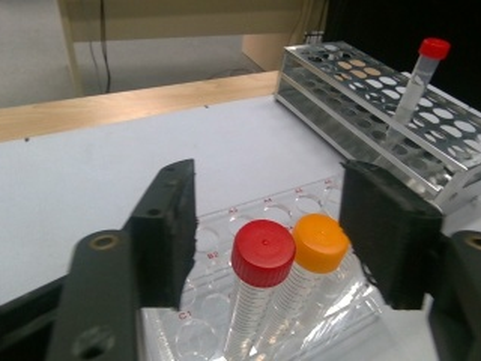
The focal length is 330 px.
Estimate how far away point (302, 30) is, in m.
1.708
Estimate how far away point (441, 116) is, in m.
0.307
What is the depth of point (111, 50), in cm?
214.5
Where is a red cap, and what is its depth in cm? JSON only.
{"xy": [263, 251], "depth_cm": 10.3}
